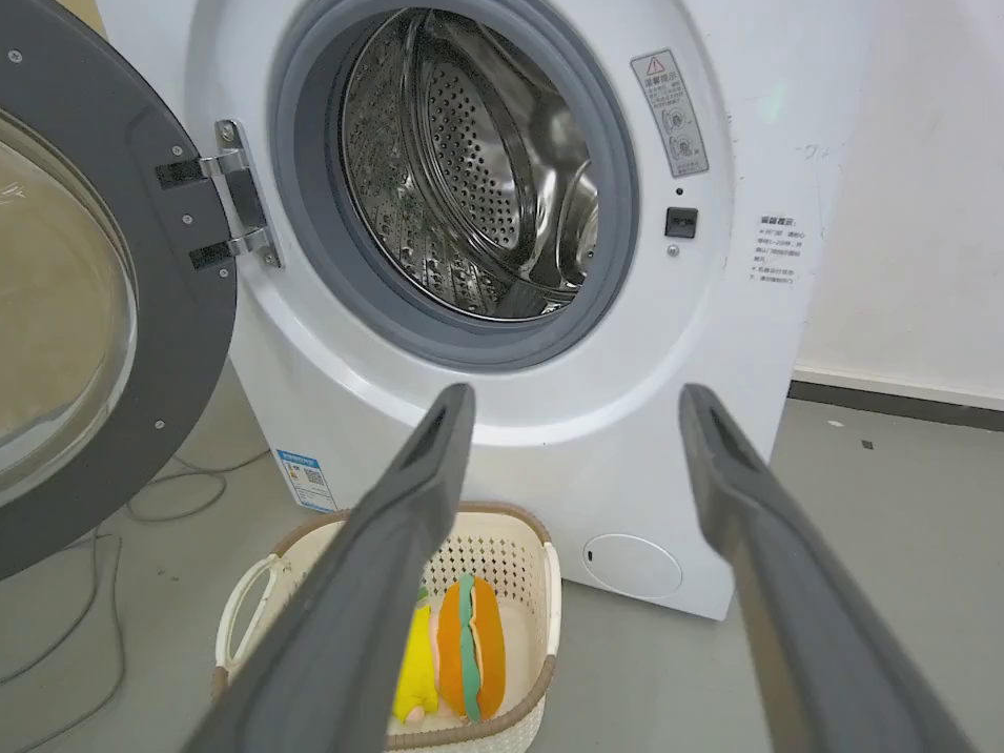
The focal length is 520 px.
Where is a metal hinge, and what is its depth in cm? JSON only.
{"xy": [225, 167], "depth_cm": 46.1}
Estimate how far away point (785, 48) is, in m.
0.290
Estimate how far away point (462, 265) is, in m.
0.821
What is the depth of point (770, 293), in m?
0.367
